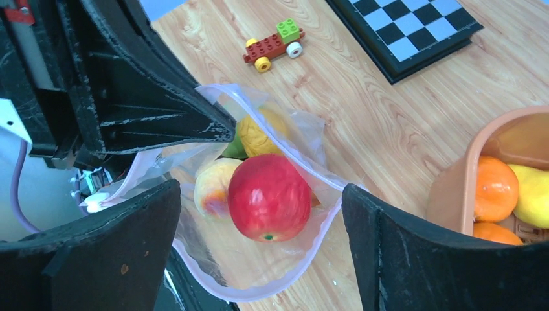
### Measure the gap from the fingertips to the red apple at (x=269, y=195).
0.077m

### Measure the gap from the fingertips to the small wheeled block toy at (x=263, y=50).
0.401m

